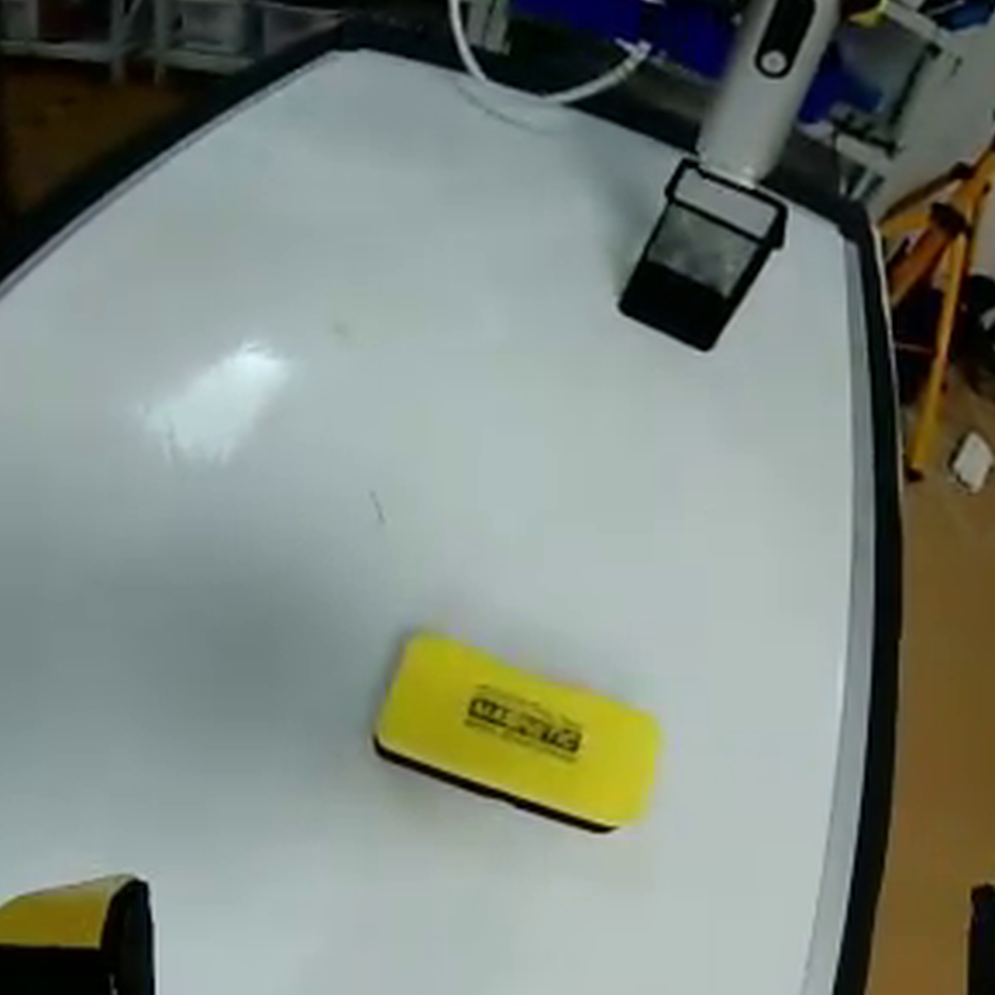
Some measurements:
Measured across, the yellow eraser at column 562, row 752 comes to 5 cm.
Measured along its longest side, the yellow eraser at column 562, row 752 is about 11 cm.
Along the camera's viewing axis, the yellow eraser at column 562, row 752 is 28 cm out.
